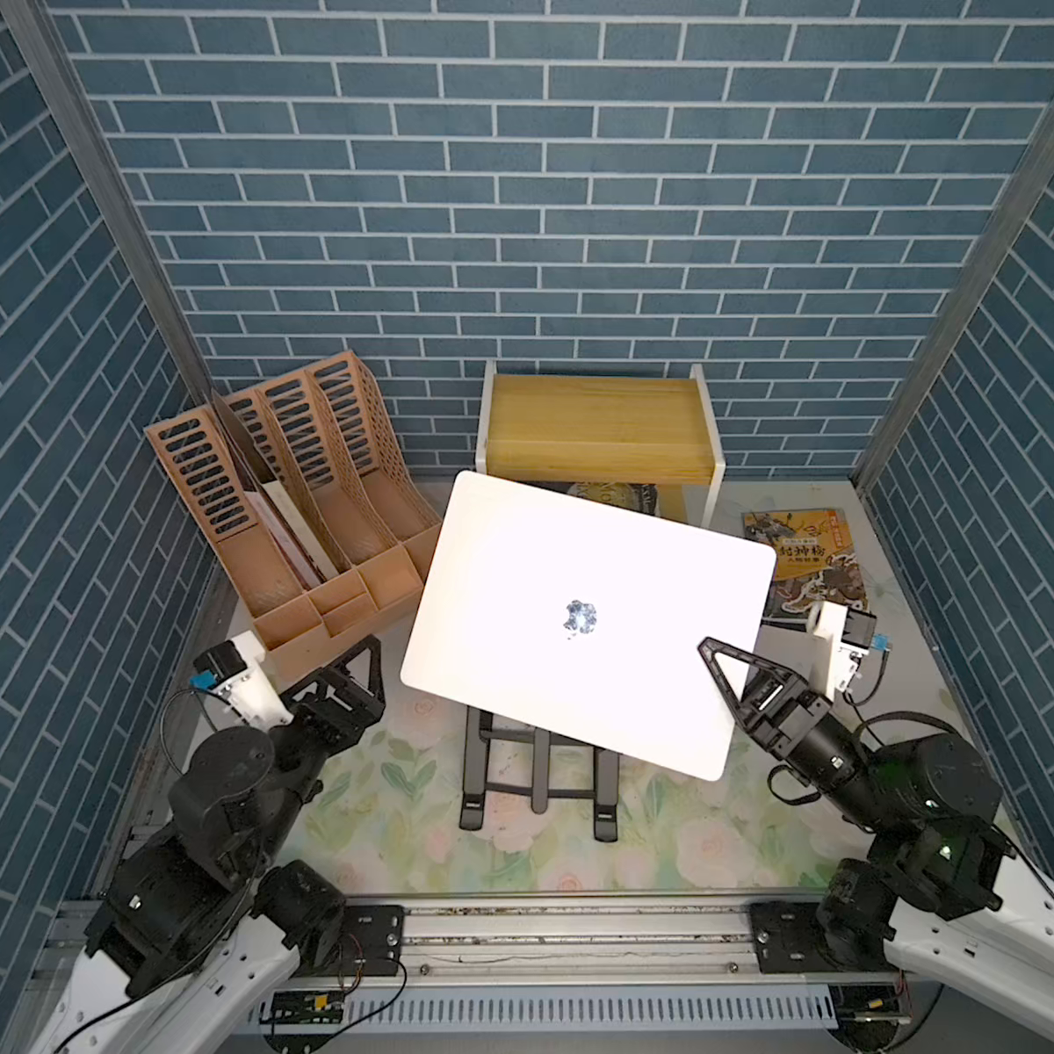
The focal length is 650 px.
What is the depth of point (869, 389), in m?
1.11
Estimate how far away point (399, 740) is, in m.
0.91
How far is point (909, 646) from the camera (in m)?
1.03
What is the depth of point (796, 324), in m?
1.03
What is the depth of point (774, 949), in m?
0.74
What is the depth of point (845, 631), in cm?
55.1
